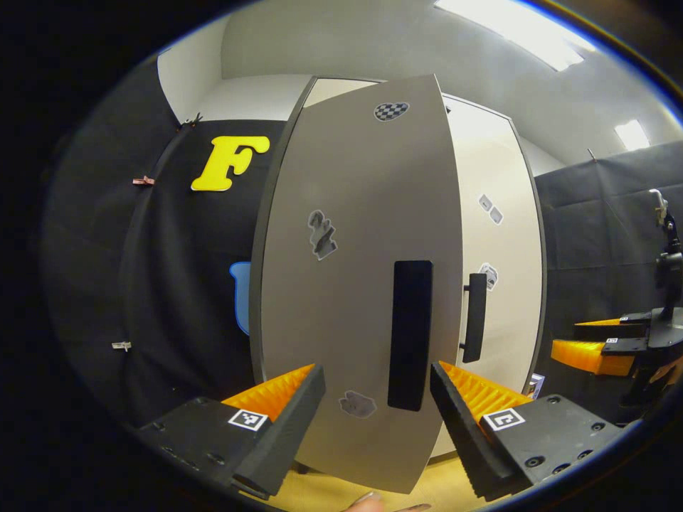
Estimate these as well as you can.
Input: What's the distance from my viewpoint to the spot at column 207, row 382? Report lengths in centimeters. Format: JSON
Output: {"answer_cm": 61.0}
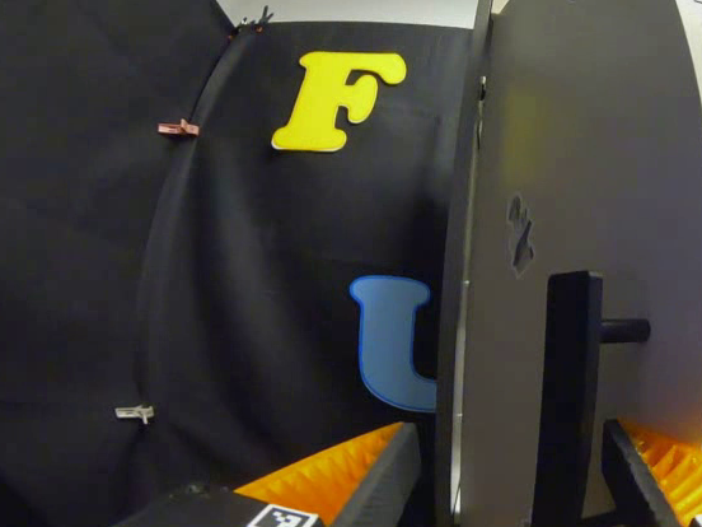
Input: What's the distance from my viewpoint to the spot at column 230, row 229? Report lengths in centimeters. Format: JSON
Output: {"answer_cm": 85.4}
